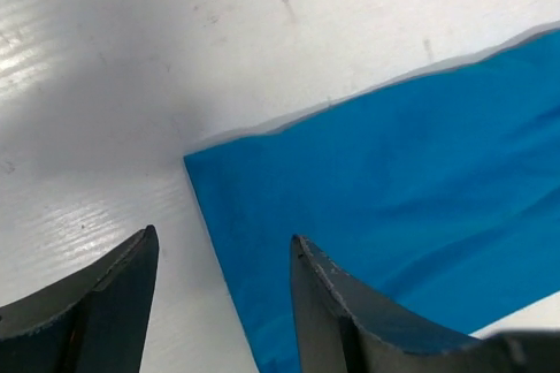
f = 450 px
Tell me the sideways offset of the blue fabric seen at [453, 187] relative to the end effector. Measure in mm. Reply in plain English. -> The arm's lateral step to align the jaws with the blue fabric seen at [453, 187] is 126 mm to the right.
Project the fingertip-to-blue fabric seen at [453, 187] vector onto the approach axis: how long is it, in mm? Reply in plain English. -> Depth-wise, along the approach, the blue fabric seen at [453, 187] lies in front of the fingers by 83 mm.
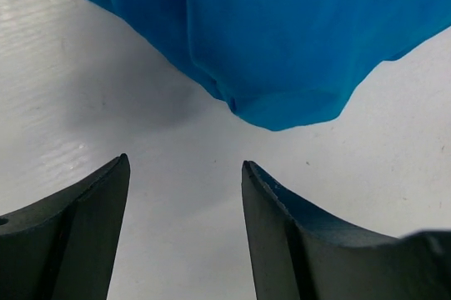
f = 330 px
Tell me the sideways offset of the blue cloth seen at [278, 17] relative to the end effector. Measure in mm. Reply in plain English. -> The arm's lateral step to align the jaws with the blue cloth seen at [278, 17] is 40 mm to the right.
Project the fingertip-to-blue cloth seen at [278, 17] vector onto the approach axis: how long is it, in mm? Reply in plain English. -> Depth-wise, along the approach, the blue cloth seen at [278, 17] lies in front of the fingers by 45 mm.
